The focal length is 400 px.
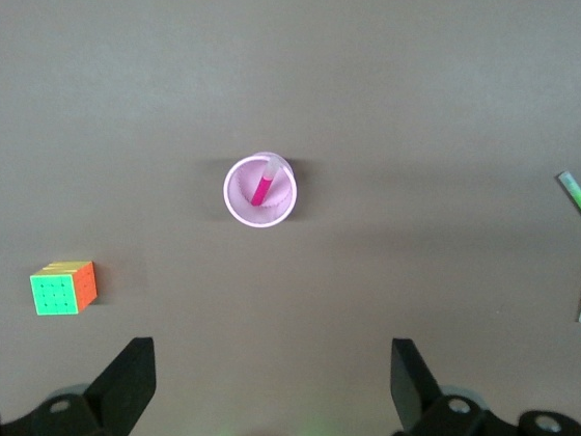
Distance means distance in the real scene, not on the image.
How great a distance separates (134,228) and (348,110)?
14.16 inches

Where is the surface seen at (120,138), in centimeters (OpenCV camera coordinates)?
(-24.2, -11.4, 57.6)

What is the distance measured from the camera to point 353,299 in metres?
0.629

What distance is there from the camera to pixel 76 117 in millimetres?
570

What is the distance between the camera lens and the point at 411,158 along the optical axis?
0.578 m

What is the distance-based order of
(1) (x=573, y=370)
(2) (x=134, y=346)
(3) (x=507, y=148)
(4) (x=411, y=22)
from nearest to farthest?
(2) (x=134, y=346), (4) (x=411, y=22), (3) (x=507, y=148), (1) (x=573, y=370)

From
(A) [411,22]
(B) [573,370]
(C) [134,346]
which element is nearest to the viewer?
(C) [134,346]

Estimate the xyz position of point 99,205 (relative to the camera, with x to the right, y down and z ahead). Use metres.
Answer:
(-0.283, -0.019, 0.599)

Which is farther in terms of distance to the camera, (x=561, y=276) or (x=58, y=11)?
(x=561, y=276)

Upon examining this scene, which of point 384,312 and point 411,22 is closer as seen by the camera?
point 411,22

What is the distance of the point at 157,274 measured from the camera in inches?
24.53

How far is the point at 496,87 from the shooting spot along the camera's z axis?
1.816ft

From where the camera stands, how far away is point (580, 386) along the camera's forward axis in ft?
2.166

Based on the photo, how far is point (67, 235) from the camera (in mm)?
610

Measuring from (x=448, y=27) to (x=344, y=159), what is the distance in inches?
8.91

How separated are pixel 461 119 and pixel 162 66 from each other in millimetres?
426

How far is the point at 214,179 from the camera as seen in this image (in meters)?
0.588

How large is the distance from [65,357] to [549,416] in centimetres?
72.7

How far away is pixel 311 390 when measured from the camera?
0.667 m

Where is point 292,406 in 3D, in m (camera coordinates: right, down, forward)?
(0.003, 0.315, 0.675)

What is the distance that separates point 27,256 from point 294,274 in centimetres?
40.8

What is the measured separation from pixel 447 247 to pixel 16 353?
706mm

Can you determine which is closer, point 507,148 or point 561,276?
point 507,148
